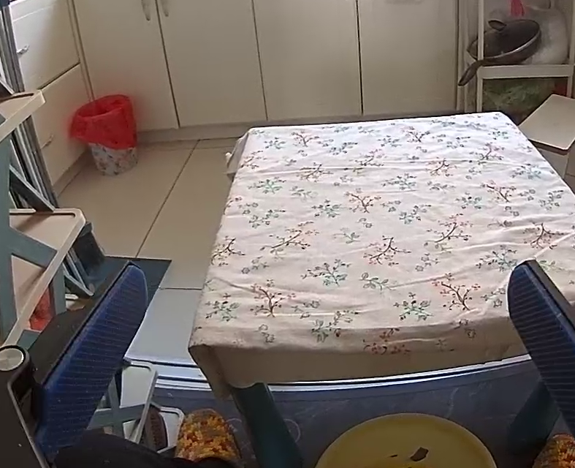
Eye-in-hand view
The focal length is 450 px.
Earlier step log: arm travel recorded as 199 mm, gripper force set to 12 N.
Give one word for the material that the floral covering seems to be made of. Fabric
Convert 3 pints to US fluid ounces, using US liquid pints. 48 fluid ounces
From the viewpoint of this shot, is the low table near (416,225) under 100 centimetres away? Yes.
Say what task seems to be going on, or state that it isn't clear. Not clear; nothing is being handled
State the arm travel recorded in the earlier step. The recorded arm travel was 199 mm.
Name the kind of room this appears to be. A kitchen or utility room
